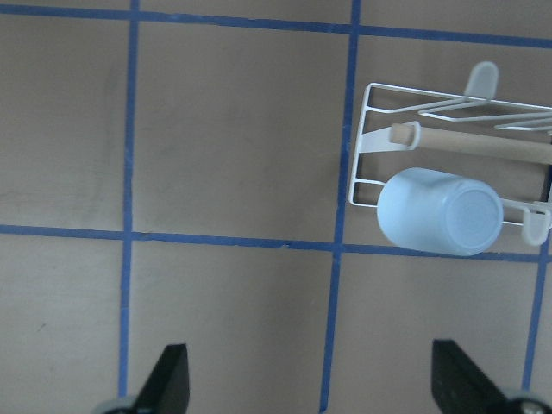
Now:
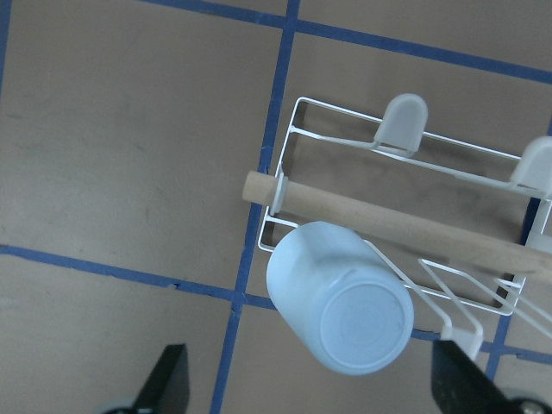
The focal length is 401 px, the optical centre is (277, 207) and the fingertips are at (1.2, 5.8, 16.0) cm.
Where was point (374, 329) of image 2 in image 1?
[480, 221]
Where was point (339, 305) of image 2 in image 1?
[455, 207]
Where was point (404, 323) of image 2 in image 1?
[498, 214]
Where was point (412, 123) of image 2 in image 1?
[489, 81]
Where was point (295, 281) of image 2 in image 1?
[414, 205]
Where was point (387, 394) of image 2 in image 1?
[464, 306]
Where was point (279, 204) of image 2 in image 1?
[418, 141]
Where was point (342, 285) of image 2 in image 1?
[456, 193]
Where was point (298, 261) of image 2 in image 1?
[412, 191]
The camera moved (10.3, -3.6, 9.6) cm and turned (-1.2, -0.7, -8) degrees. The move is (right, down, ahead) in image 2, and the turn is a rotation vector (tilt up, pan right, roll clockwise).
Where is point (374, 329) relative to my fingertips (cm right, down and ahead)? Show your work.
Match in image 1: (480, 221)
Lens distortion: small
Without the rotation = (480, 221) rotated by (1.2, 0.7, 8) degrees = (483, 241)
Parallax in x = 483 - 374 = 109 px
Pixels from centre = 483 - 277 = 206 px
Depth = (focal length * move right - pixels from centre * move ahead) / parallax = (401 * 10.3 - 206 * 9.6) / 109 = (4130.3 - 1977.6) / 109 = 2152.7 / 109 = 19.7 cm
Right of the camera = (x - centre x) * depth / focal length = (374 - 277) * 19.7 / 401 = 4.8 cm
Down from the camera = (y - centre y) * depth / focal length = (329 - 207) * 19.7 / 401 = 6.0 cm
From the fingertips = (right, down, depth) - fingertips = (4.8, 6.0, 19.7) - (1.2, 5.8, 16.0) = (3.6, 0.2, 3.7) cm
Between the fingers? no
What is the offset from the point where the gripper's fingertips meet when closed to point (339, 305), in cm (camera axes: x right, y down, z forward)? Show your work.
Match in image 1: (455, 207)
Lens distortion: small
Without the rotation = (455, 207) rotated by (1.2, 0.7, 8) degrees = (460, 224)
Parallax in x = 460 - 339 = 121 px
Pixels from centre = 460 - 277 = 183 px
Depth = (focal length * move right - pixels from centre * move ahead) / parallax = (401 * 10.3 - 183 * 9.6) / 121 = (4130.3 - 1756.8) / 121 = 2373.5 / 121 = 19.6 cm
Right of the camera = (x - centre x) * depth / focal length = (339 - 277) * 19.6 / 401 = 3.0 cm
Down from the camera = (y - centre y) * depth / focal length = (305 - 207) * 19.6 / 401 = 4.8 cm
From the fingertips = (right, down, depth) - fingertips = (3.0, 4.8, 19.6) - (1.2, 5.8, 16.0) = (1.8, -1.0, 3.6) cm
Between the fingers? no
